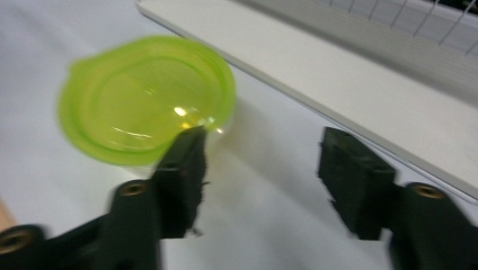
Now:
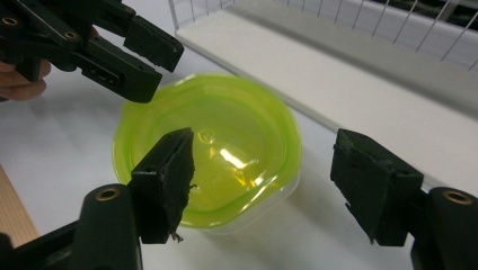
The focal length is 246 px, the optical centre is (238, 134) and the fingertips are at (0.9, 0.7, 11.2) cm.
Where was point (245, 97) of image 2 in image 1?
[189, 55]
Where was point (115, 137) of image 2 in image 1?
[61, 91]
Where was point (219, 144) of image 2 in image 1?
[164, 97]
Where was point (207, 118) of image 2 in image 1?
[156, 76]
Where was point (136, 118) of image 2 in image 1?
[85, 76]
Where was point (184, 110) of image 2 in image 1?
[134, 70]
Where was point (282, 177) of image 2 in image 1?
[218, 119]
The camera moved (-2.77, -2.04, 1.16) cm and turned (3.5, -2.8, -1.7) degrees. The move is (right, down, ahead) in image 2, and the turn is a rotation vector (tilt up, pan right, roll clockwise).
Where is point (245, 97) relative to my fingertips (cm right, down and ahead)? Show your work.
Same point in image 1: (189, 55)
Lens distortion: small
Corrected for the turn = (189, 55) rotated by (-3.5, 2.8, 1.7) degrees = (204, 71)
Parallax in x = 204 - 245 = -41 px
Pixels from centre = 204 - 238 = -34 px
Depth = (focal length * move right - pixels from centre * move ahead) / parallax = (246 * (-2.77) - (-34) * 1.16) / (-41) = (-681.42 - (-39.44)) / (-41) = -641.98 / (-41) = 15.7 cm
Right of the camera = (x - centre x) * depth / focal length = (245 - 238) * 15.7 / 246 = 0.4 cm
Down from the camera = (y - centre y) * depth / focal length = (97 - 134) * 15.7 / 246 = -2.4 cm
From the fingertips = (right, down, depth) - fingertips = (0.4, -2.4, 15.7) - (0.9, 0.7, 11.2) = (-0.5, -3.1, 4.5) cm
Is that point where the fingertips would close? no
